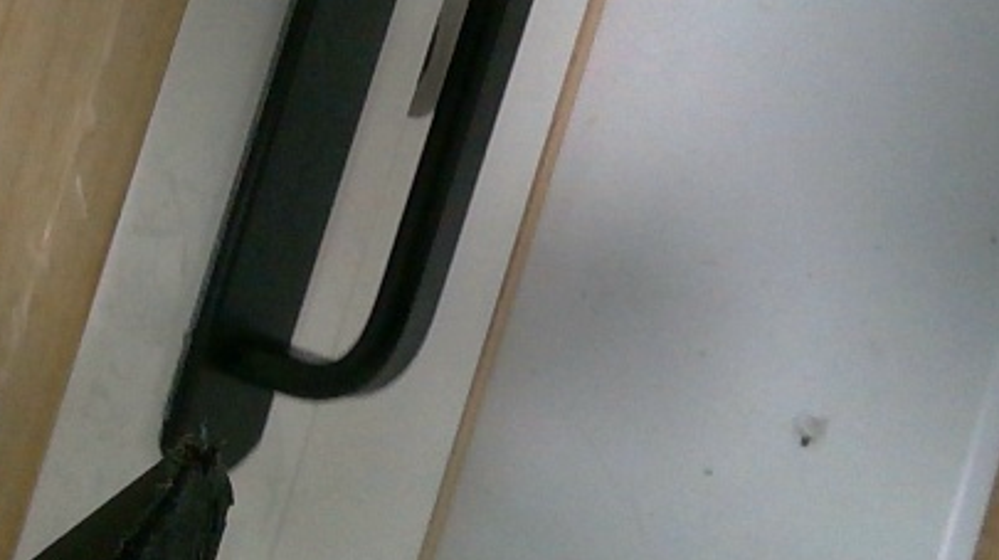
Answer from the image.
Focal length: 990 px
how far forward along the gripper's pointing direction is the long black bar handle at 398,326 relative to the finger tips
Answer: approx. 62 mm
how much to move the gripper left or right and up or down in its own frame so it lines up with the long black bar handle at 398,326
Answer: left by 29 mm and down by 28 mm
